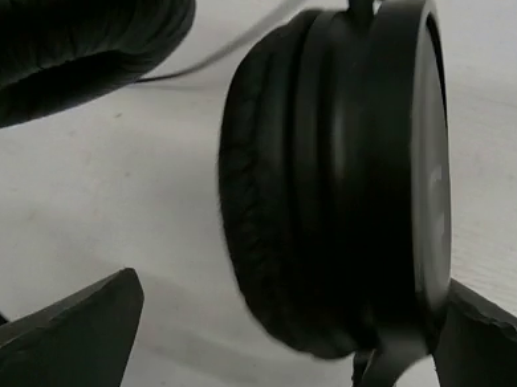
If a crop box centered on the round earcup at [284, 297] were slid until it was centered on the headphones, would it slide left or right? -> left
To centre the headphones in the photo, should the headphones be slid right or left, as seen from the camera? -> right
